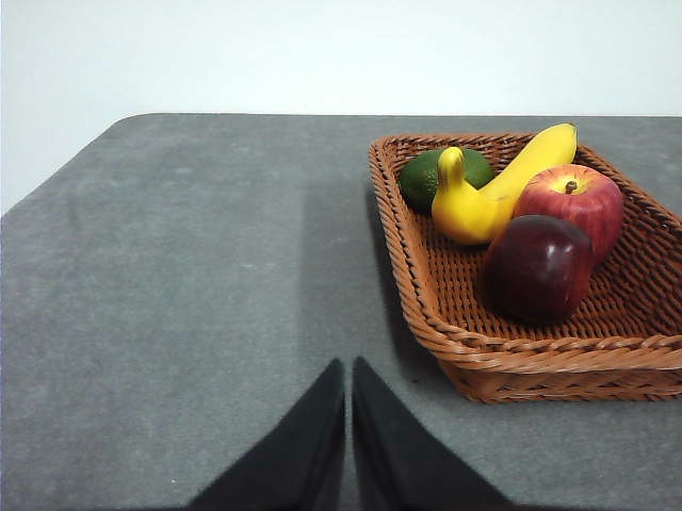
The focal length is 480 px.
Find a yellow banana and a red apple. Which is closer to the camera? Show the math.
Yellow banana: pixel (501, 187), depth ≈ 36.6 cm
Red apple: pixel (569, 202), depth ≈ 31.4 cm
Depths: 31.4 < 36.6
Answer: red apple
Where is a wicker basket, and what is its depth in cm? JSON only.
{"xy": [427, 310], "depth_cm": 23.0}
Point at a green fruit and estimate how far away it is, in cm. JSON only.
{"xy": [421, 176], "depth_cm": 40.4}
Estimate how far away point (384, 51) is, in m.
0.66
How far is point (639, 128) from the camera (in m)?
0.68
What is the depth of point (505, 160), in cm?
45.1
